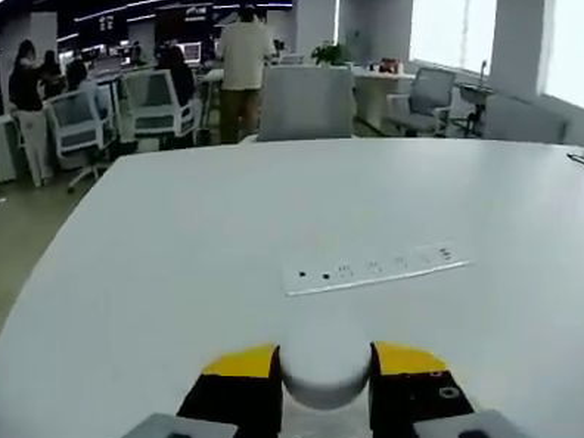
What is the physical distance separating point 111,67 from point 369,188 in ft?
10.617

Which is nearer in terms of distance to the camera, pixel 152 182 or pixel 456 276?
pixel 456 276

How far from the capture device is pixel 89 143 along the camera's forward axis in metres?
2.178

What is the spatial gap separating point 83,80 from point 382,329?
2876 mm

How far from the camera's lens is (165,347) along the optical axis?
0.319 m

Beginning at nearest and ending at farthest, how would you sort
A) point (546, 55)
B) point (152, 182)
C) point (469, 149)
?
point (152, 182) → point (469, 149) → point (546, 55)

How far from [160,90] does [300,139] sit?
1391mm

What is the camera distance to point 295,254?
0.463 m

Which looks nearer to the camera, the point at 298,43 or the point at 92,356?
the point at 92,356

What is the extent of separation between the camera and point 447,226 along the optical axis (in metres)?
0.515

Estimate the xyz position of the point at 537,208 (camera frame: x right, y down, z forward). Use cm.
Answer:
(56.3, -1.9, 55.5)

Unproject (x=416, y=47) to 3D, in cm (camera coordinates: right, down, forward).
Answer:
(170.1, -241.1, 364.3)

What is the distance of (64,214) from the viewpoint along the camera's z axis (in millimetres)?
1989

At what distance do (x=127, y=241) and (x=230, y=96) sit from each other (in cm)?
229.7

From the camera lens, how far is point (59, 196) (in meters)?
2.252

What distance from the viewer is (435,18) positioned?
10.088ft

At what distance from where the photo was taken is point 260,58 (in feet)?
7.586

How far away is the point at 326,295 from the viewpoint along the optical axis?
1.277ft

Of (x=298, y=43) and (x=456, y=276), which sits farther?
(x=298, y=43)

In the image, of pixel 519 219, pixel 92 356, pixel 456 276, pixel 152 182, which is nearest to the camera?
pixel 92 356

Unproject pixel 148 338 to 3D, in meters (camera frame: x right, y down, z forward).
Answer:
(-0.176, 0.143, 0.327)

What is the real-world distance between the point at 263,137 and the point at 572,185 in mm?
1367

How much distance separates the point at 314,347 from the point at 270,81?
1565mm
